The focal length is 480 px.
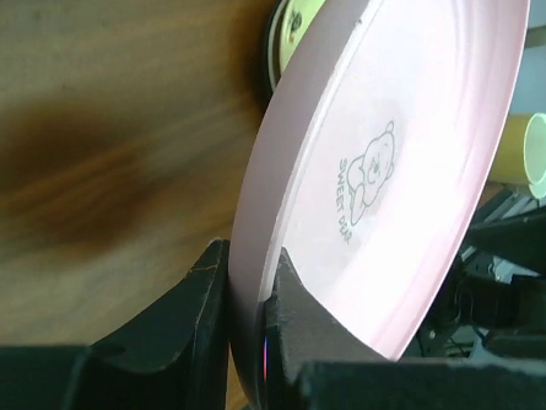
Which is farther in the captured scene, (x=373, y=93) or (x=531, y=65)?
(x=531, y=65)

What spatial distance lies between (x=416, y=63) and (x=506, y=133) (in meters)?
0.402

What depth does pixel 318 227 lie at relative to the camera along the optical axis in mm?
167

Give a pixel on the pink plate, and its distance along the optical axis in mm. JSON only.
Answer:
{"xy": [405, 145], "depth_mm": 206}

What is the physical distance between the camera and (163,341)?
0.078 metres

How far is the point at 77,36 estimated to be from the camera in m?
0.288

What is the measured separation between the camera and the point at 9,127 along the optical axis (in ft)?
0.881

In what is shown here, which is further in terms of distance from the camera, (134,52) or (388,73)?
(134,52)

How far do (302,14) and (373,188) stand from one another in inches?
9.03

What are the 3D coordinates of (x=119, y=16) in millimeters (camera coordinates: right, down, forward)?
(-100, -123, 304)

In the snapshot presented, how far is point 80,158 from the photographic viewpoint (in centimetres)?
29.7

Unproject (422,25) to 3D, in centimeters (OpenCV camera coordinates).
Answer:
(5.6, -6.7, 17.3)

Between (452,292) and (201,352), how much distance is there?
0.579 metres

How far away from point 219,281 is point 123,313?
23.9cm

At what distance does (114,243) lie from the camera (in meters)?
0.318

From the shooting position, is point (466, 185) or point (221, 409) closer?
point (221, 409)

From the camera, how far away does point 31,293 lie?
11.28 inches

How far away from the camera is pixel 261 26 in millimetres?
383
